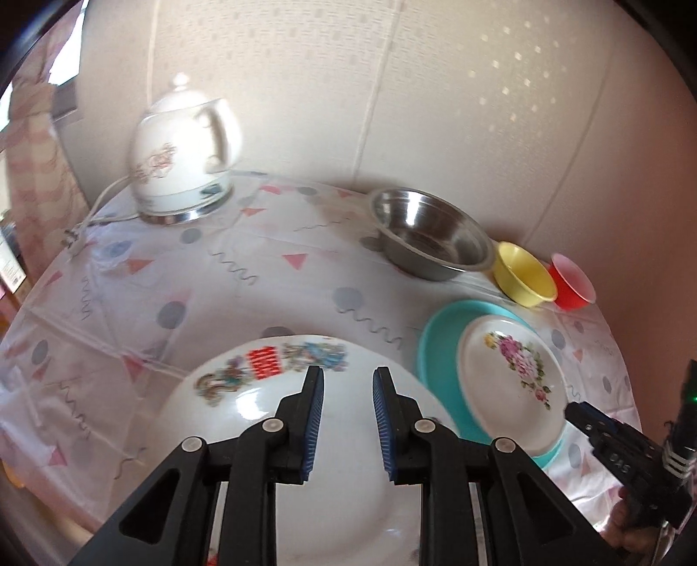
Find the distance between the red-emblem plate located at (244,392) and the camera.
15.9 centimeters
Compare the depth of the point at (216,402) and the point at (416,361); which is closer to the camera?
The point at (216,402)
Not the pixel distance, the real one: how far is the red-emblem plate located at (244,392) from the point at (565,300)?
46.8 centimeters
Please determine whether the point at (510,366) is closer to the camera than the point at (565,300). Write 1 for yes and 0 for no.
1
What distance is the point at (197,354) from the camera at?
18.9 centimeters
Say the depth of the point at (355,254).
31.2 centimeters
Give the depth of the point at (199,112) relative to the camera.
21.6 centimeters
